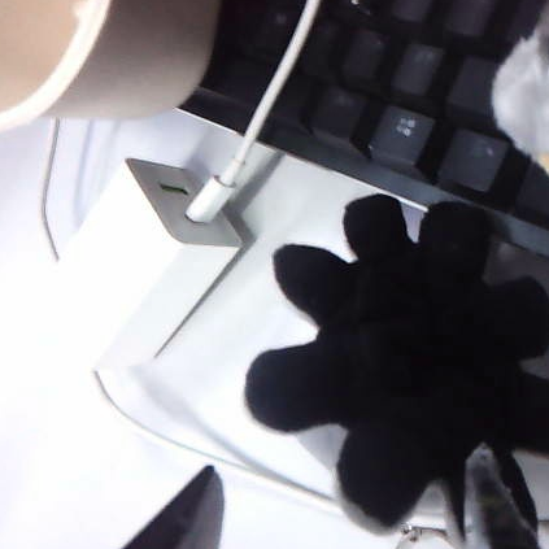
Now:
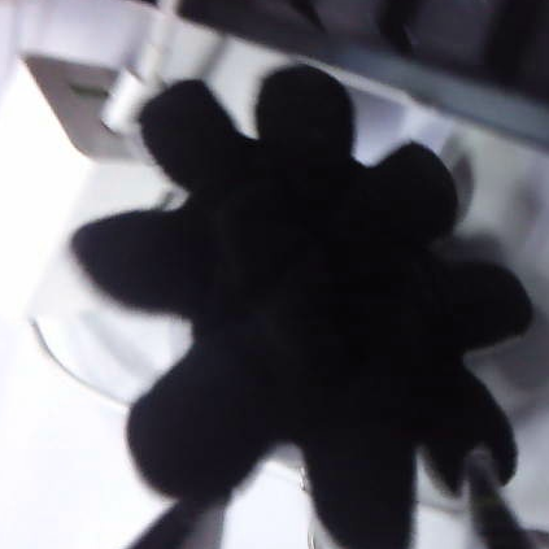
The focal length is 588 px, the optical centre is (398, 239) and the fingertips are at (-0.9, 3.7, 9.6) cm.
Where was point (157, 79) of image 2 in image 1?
[233, 184]
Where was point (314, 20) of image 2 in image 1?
[367, 154]
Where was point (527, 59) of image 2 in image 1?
[520, 194]
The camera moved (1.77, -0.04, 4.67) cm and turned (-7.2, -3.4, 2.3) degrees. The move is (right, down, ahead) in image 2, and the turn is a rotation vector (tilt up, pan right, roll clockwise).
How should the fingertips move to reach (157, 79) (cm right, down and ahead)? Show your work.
In image 1: (233, 184)
Lens distortion: small
Corrected for the turn = (233, 184) rotated by (7.2, 3.4, -2.3) degrees = (264, 116)
Parallax in x = 264 - 157 = 107 px
Pixels from centre = 264 - 398 = -134 px
Depth = (focal length · move right - pixels from centre · move ahead) / parallax = (588 · 1.77 - (-134) · 4.67) / 107 = (1040.76 - (-625.78)) / 107 = 1666.54 / 107 = 15.6 cm
Right of the camera = (x - centre x) · depth / focal length = (157 - 398) · 15.6 / 588 = -6.4 cm
Down from the camera = (y - centre y) · depth / focal length = (79 - 239) · 15.6 / 588 = -4.2 cm
Offset = (right, down, depth) - fingertips = (-6.4, -4.2, 15.6) - (-0.9, 3.7, 9.6) = (-5.5, -7.9, 6.0) cm
Between the fingers? no
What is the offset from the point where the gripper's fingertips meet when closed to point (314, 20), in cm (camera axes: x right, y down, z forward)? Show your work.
In image 1: (367, 154)
Lens distortion: small
Corrected for the turn = (367, 154) rotated by (7.2, 3.4, -2.3) degrees = (397, 78)
Parallax in x = 397 - 314 = 83 px
Pixels from centre = 397 - 398 = -1 px
Depth = (focal length · move right - pixels from centre · move ahead) / parallax = (588 · 1.77 - (-1) · 4.67) / 83 = (1040.76 - (-4.67)) / 83 = 1045.43 / 83 = 12.6 cm
Right of the camera = (x - centre x) · depth / focal length = (314 - 398) · 12.6 / 588 = -1.8 cm
Down from the camera = (y - centre y) · depth / focal length = (20 - 239) · 12.6 / 588 = -4.7 cm
Offset = (right, down, depth) - fingertips = (-1.8, -4.7, 12.6) - (-0.9, 3.7, 9.6) = (-0.9, -8.4, 3.0) cm
Between the fingers? no
